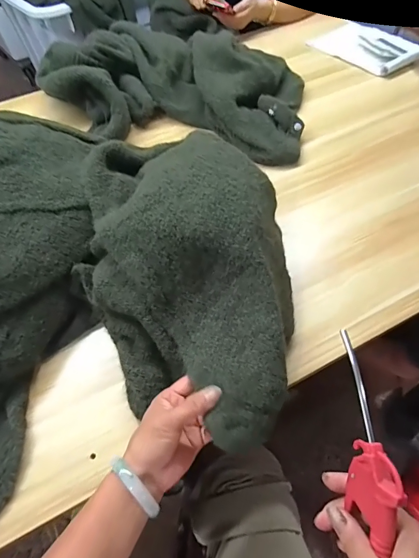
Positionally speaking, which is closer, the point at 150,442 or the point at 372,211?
the point at 150,442

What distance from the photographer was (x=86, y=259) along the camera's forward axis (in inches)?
19.69

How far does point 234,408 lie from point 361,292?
0.969 ft

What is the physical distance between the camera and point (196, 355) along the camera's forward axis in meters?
0.412

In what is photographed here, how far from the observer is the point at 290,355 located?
467 mm

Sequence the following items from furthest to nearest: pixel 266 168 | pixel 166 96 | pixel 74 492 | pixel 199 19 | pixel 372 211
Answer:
1. pixel 199 19
2. pixel 166 96
3. pixel 266 168
4. pixel 372 211
5. pixel 74 492

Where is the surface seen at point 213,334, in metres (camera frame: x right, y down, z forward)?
(0.005, 0.068, 0.427)

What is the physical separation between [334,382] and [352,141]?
0.737 m

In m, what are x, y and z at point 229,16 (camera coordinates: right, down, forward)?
(0.056, -0.727, 0.960)

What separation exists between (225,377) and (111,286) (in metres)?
0.184

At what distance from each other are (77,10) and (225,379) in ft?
4.503

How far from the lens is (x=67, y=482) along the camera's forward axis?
0.400m

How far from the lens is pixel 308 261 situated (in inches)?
22.42

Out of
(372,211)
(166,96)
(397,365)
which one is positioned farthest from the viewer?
(397,365)

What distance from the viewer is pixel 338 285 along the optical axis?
542 mm

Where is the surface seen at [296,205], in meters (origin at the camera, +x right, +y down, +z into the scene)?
(0.160, -0.134, 0.639)

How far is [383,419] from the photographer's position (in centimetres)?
107.8

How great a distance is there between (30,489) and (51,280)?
25.0 cm

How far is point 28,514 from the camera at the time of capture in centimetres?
38.5

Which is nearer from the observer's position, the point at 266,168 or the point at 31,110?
the point at 266,168

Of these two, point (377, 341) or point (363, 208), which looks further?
point (377, 341)

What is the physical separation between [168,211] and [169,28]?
104.6 cm

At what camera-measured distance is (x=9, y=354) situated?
43.7 cm
